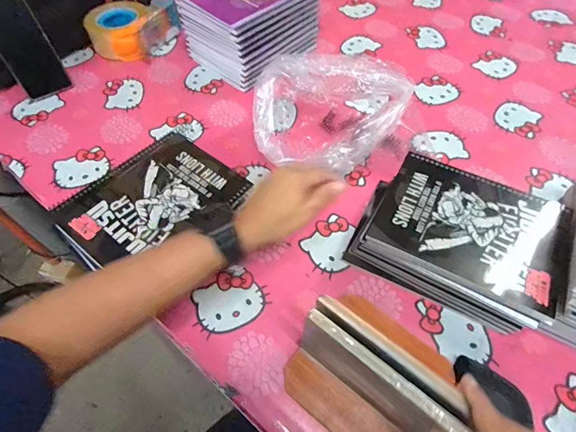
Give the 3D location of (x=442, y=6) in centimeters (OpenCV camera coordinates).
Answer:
(34.5, -46.8, 80.1)

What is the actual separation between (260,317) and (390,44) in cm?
60.9

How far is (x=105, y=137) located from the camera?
57.5cm

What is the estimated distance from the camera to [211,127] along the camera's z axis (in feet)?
1.950

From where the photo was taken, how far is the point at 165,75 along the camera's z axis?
2.169 feet

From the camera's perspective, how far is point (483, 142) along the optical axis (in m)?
0.576

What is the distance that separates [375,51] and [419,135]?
240 mm

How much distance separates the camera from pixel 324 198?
372 mm

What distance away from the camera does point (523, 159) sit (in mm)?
556

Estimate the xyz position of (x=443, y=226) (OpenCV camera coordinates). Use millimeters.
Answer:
(178, 12, 411)

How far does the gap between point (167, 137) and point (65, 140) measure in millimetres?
189

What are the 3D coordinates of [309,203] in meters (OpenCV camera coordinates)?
(0.022, -0.012, 0.368)

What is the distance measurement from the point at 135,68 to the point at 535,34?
81.2 cm

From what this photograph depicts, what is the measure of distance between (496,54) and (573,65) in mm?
143

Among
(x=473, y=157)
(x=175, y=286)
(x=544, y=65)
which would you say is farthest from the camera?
(x=544, y=65)

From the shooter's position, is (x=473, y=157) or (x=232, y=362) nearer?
(x=232, y=362)

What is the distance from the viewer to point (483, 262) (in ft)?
1.264

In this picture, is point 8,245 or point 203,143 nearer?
point 203,143

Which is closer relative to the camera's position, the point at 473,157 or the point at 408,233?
the point at 408,233

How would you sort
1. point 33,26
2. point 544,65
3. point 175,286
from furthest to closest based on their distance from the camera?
point 544,65 > point 33,26 > point 175,286

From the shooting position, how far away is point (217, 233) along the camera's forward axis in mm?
339

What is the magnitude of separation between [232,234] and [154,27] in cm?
54.3

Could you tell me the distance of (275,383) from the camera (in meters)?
0.384
